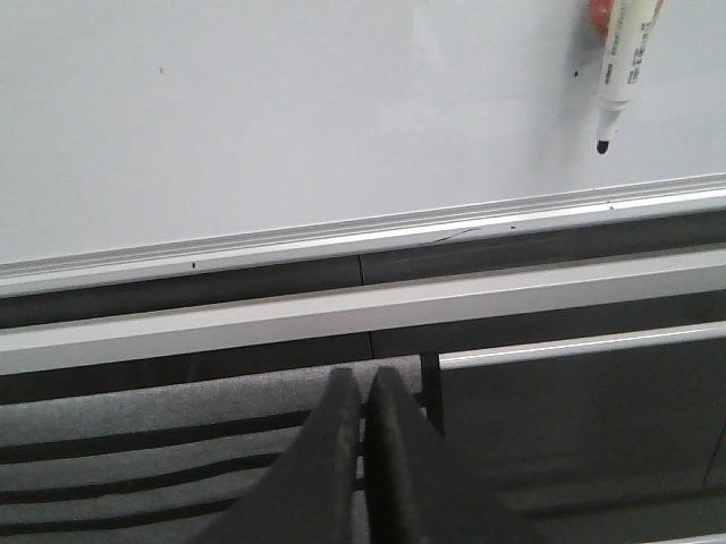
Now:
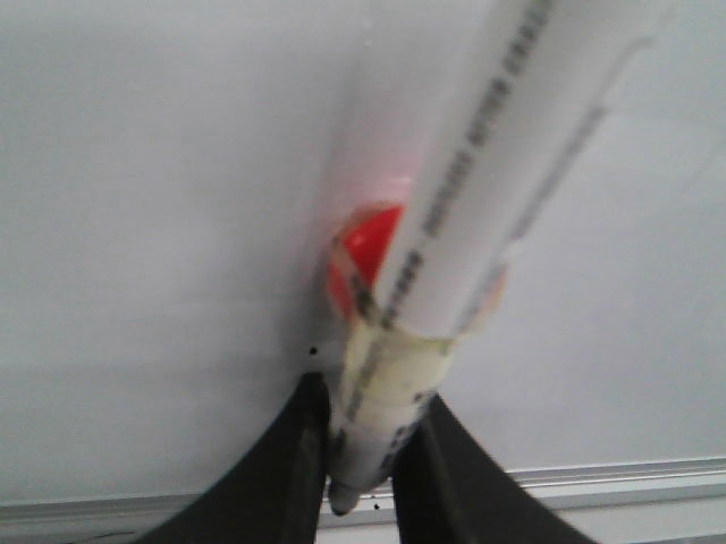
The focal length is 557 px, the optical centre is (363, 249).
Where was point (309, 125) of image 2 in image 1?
out of view
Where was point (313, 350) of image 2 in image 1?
[576, 73]
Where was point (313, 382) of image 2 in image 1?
on the gripper
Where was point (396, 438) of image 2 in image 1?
[634, 57]
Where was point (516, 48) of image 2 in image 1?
out of view
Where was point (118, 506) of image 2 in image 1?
[470, 213]
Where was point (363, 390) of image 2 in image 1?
[619, 31]
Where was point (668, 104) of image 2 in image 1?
out of view
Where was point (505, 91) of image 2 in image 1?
out of view
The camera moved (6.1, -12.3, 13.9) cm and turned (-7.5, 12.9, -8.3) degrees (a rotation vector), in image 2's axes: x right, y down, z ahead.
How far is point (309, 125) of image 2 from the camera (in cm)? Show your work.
Match in image 1: out of view, so can't triangulate
Estimated depth ≈ 8.4 cm
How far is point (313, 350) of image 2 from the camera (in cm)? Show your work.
Match in image 1: (576, 73)
Lens distortion: small
Without the rotation = (576, 73) rotated by (7.5, -12.9, 8.3) degrees = (476, 27)
Parallax in y = 27 - 350 = -323 px
Pixels from centre = 27 - 249 = -222 px
Depth = (focal length * move down - pixels from centre * move ahead) / parallax = (557 * (-12.3) - (-222) * 13.9) / (-323) = (-6851.1 - (-3085.8)) / (-323) = -3765.3 / (-323) = 11.7 cm
